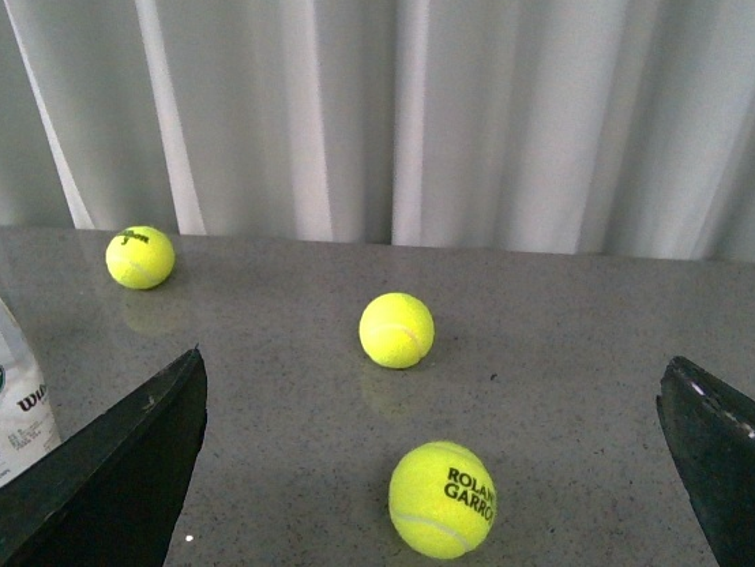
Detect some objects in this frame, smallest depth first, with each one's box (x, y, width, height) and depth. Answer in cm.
- yellow tennis ball: [388, 442, 109, 117], 31.5 cm
- yellow tennis ball: [358, 293, 77, 75], 46.0 cm
- yellow tennis ball: [105, 226, 69, 63], 55.6 cm

